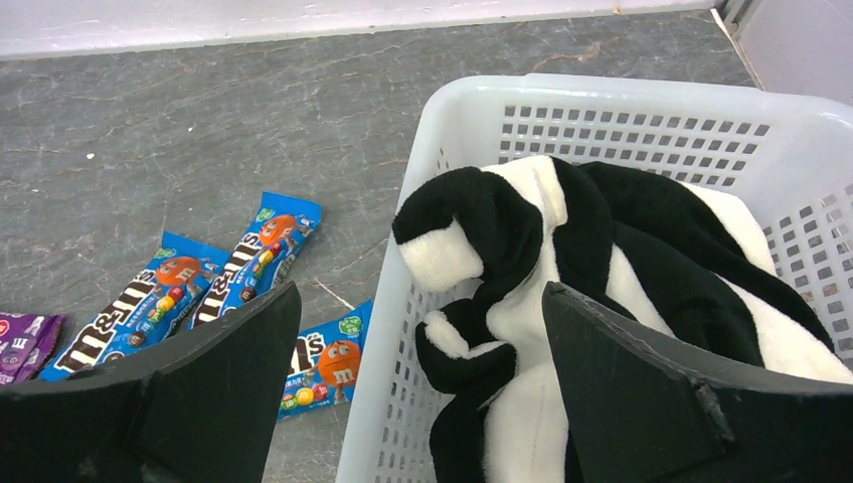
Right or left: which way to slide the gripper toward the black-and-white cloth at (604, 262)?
right
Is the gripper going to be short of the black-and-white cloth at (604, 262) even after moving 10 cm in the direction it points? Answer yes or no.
no
